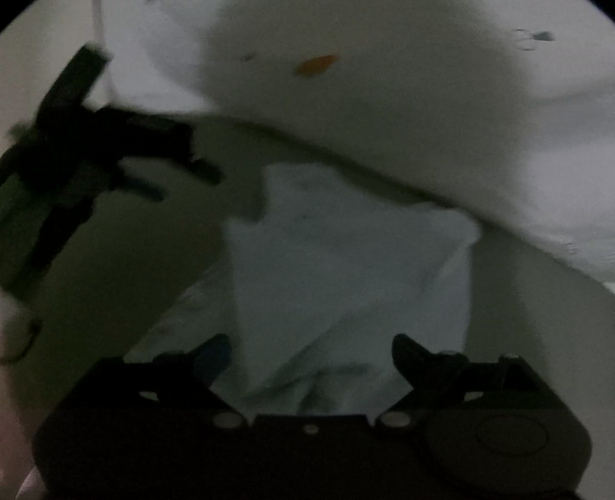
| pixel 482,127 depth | 264 millimetres |
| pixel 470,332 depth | 268 millimetres |
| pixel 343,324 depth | 263 millimetres |
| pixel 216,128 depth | 497 millimetres |
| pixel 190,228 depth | 320 millimetres |
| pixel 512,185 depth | 299 millimetres |
